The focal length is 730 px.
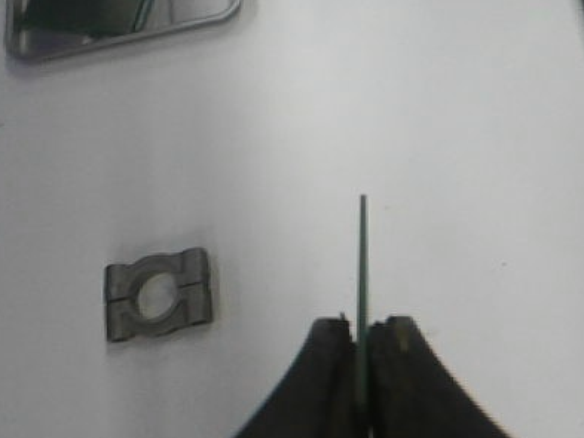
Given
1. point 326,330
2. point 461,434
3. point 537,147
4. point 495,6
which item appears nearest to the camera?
point 461,434

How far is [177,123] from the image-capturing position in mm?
405

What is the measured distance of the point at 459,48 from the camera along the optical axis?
38.0 centimetres

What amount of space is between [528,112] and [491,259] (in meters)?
0.079

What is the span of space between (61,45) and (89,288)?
0.146m

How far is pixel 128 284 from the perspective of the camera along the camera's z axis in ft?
1.215

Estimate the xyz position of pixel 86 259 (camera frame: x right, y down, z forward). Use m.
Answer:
(-0.105, 0.020, 0.391)

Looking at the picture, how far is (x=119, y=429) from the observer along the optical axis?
0.360 metres

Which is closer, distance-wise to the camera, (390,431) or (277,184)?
(390,431)

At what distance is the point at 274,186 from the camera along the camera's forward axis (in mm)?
381

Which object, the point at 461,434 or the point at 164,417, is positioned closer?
the point at 461,434

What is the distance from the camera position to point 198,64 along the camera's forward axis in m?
0.414

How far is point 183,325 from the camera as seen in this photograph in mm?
359

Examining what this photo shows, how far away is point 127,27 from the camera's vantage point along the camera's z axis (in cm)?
42.8

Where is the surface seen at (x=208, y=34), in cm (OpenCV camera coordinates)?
(-4.6, -10.4, 41.8)

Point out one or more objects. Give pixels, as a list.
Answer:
- board [361,267]

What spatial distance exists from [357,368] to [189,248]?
0.903 ft

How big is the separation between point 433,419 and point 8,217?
36.9cm
